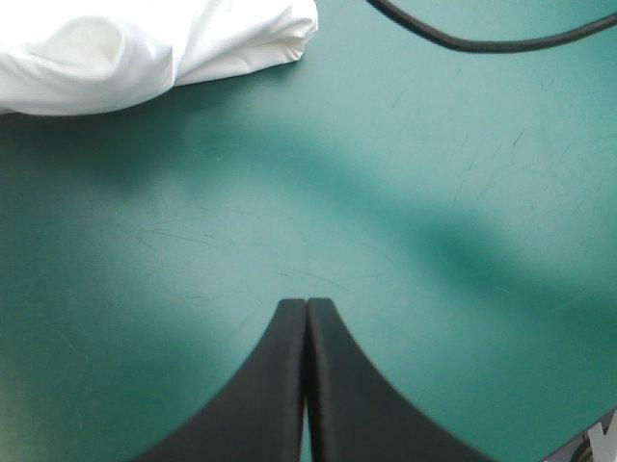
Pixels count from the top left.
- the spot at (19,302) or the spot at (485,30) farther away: The spot at (485,30)
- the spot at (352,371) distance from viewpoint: 83 mm
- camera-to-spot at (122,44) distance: 265 mm
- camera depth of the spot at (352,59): 395 mm
